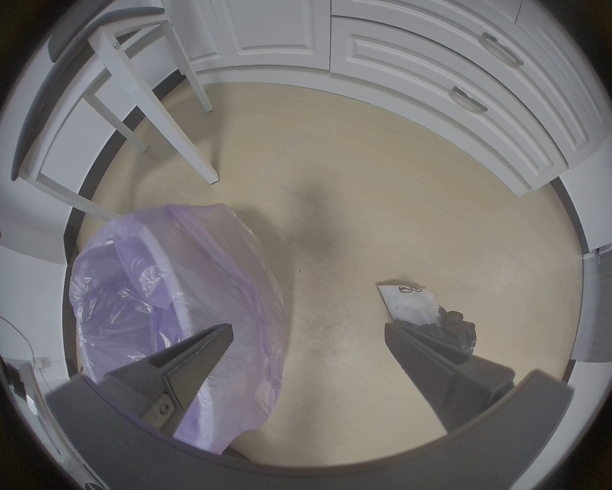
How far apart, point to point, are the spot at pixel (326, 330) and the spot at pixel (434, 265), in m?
around 0.268 m
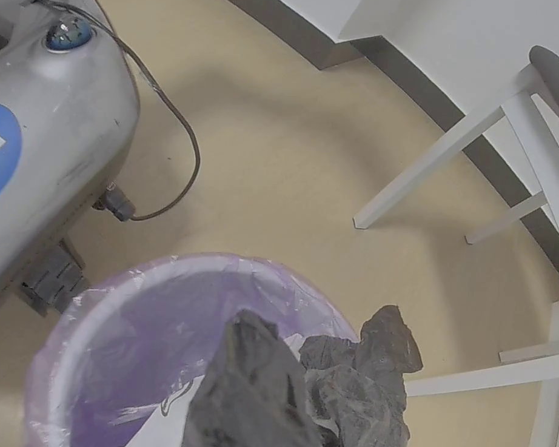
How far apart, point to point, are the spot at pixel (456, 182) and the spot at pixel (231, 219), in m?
around 0.720 m
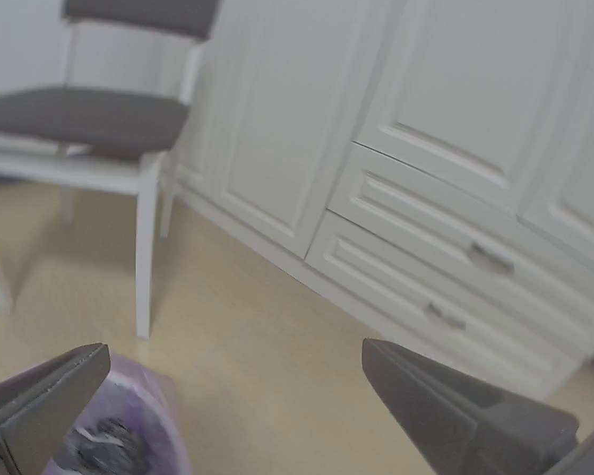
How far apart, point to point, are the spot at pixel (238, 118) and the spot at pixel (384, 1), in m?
around 0.501 m
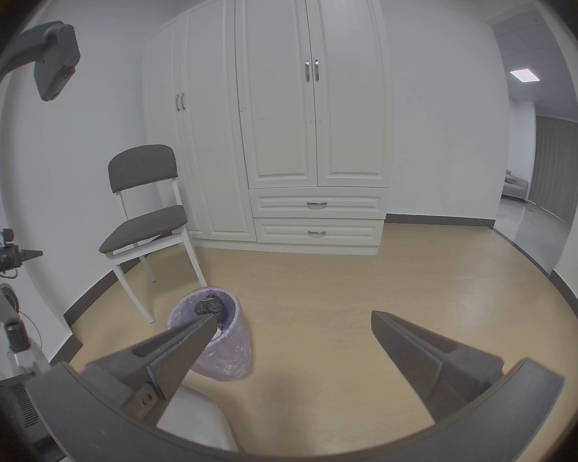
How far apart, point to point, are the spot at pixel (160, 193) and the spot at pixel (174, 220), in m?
around 0.756 m
